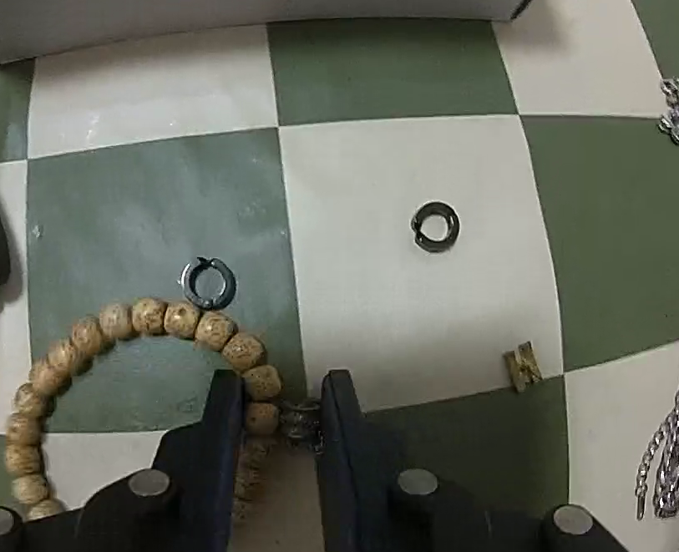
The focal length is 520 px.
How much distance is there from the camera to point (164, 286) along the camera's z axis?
12.9 centimetres

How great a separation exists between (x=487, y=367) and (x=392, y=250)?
42 millimetres

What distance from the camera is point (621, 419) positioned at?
0.142 m

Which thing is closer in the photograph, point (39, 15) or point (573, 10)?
point (39, 15)

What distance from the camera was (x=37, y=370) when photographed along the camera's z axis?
0.119m

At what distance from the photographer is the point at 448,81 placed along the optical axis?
14.7 cm

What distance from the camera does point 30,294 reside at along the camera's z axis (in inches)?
4.85

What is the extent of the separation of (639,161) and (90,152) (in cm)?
17.8

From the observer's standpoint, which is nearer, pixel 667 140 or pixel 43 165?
pixel 43 165

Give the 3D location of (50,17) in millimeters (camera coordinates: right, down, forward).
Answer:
(-79, -72, 113)

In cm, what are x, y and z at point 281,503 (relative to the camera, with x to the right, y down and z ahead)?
(-1.4, 6.0, 12.6)

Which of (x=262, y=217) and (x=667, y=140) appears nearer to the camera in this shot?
(x=262, y=217)

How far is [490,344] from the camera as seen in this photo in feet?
0.455

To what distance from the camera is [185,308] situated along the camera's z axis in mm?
127

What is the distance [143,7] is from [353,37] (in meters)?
0.064

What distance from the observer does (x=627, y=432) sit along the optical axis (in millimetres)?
142

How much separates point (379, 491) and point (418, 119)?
10.5cm

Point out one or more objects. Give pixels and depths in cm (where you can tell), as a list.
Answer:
- green-and-cream checked table (399,83): 14.5 cm
- wooden bead bracelet (139,321)
